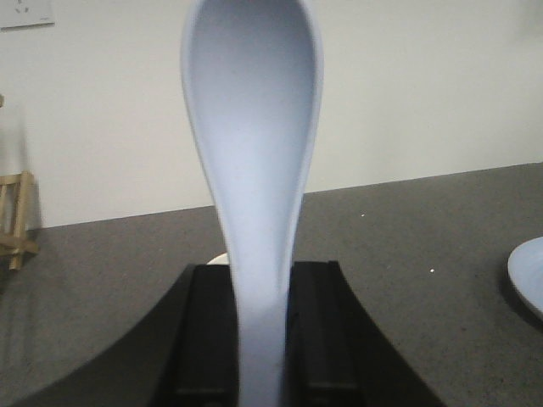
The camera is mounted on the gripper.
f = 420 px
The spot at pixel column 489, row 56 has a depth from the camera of 30.8 in.
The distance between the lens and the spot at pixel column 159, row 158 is 30.4 in.
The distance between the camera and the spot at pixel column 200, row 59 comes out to 4.4 in.
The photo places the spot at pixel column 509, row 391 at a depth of 16.1 in.
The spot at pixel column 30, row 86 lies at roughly 27.4 in from the camera.
